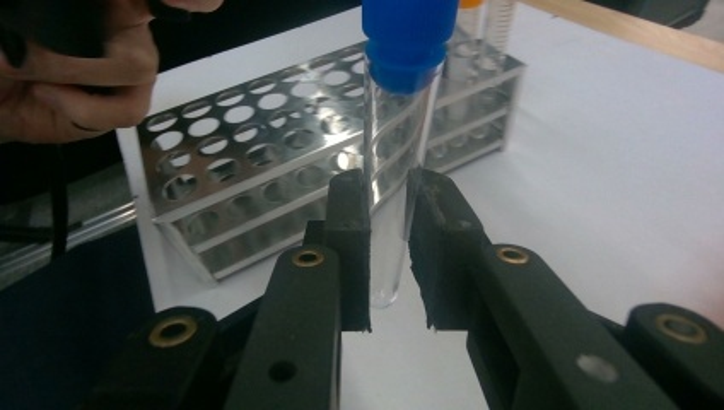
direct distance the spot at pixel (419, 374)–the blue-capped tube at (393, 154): 16 centimeters.
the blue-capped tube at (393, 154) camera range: 7 centimeters.
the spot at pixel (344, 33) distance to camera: 46 centimeters.
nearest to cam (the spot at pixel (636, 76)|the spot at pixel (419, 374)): The spot at pixel (419, 374).
